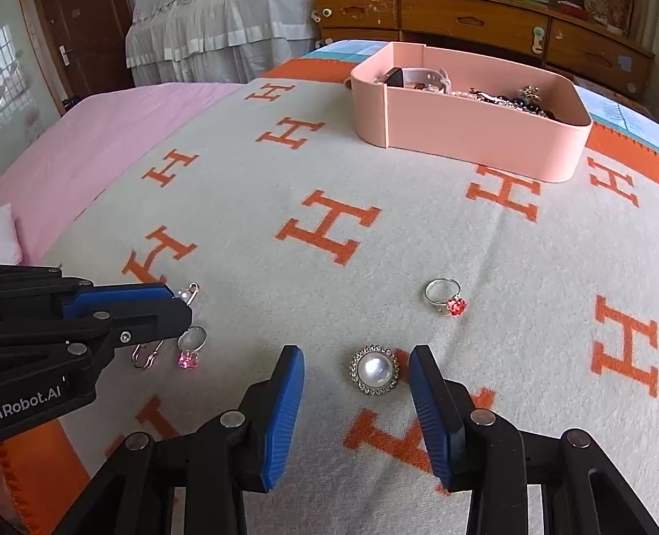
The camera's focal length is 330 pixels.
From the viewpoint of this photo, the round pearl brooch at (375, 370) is 12.3 cm away.
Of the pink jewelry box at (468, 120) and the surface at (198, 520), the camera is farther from the pink jewelry box at (468, 120).
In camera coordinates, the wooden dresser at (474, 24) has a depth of 74.8 cm.
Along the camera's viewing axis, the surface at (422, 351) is 11.1 cm out.
